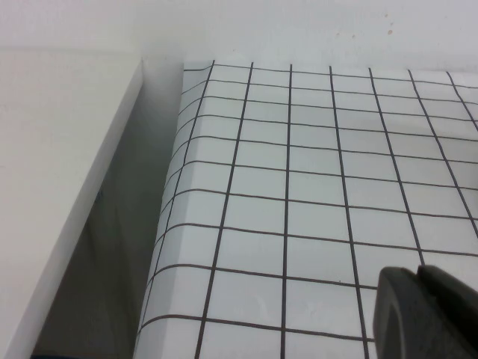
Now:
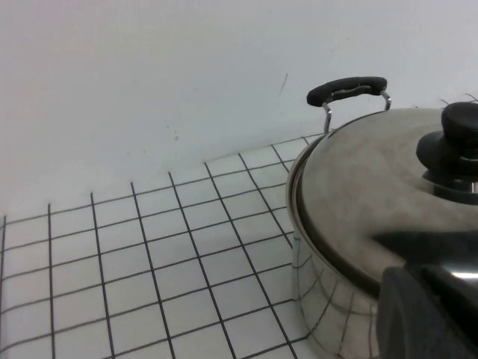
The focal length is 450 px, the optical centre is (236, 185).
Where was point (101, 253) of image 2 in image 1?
[292, 104]
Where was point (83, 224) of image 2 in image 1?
[279, 81]
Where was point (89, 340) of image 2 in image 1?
[269, 155]
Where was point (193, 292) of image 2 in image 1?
[374, 153]
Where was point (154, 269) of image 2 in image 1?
[338, 128]
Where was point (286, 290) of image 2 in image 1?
[474, 182]
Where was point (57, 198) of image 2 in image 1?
[263, 55]
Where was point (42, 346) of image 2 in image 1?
[227, 146]
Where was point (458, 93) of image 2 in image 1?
out of view
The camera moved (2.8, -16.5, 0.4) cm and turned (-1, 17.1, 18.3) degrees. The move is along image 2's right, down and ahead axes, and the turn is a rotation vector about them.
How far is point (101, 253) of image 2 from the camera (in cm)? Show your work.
In image 1: (292, 104)
Lens distortion: small
Corrected for the turn = (292, 104) rotated by (1, -17.1, -18.3) degrees = (128, 102)
Parallax in y = 102 - 253 = -151 px
Pixels from centre = 102 - 185 = -83 px
Depth = (focal length × move down - pixels from centre × move ahead) / parallax = (450 × (-16.5) - (-83) × 0.4) / (-151) = (-7425 - (-33.2)) / (-151) = -7391.8 / (-151) = 49.0 cm
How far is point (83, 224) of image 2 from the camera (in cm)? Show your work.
In image 1: (279, 81)
Lens distortion: small
Corrected for the turn = (279, 81) rotated by (1, -17.1, -18.3) degrees = (108, 83)
Parallax in y = 83 - 224 = -141 px
Pixels from centre = 83 - 185 = -102 px
Depth = (focal length × move down - pixels from centre × move ahead) / parallax = (450 × (-16.5) - (-102) × 0.4) / (-141) = (-7425 - (-40.8)) / (-141) = -7384.2 / (-141) = 52.4 cm
